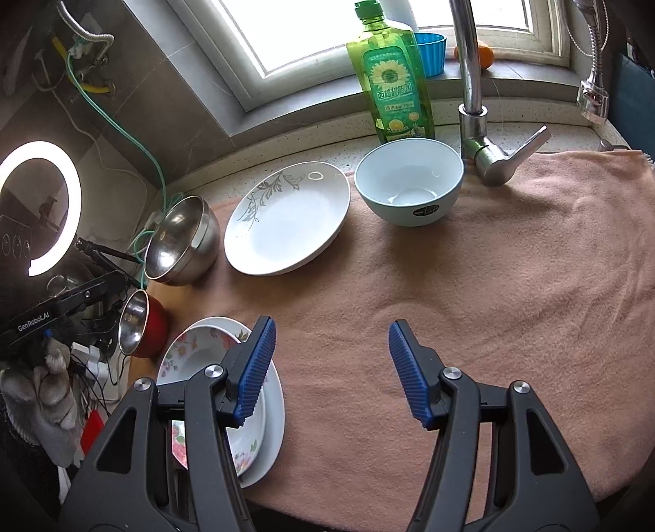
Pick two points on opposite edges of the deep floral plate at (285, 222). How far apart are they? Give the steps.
Real span ~ 18.0 cm
Opposite edges: (228, 260), (347, 179)
Apparent span = sqrt((347 - 228)**2 + (260 - 179)**2) = 144 px
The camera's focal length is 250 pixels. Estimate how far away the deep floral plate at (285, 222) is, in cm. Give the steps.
Depth = focal length * real span / apparent span = 250 * 18.0 / 144 = 31.2 cm
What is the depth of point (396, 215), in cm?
21.7
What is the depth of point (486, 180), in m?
0.24
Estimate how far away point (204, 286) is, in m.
0.34
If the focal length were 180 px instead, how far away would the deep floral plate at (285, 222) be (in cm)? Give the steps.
Depth = focal length * real span / apparent span = 180 * 18.0 / 144 = 22.5 cm
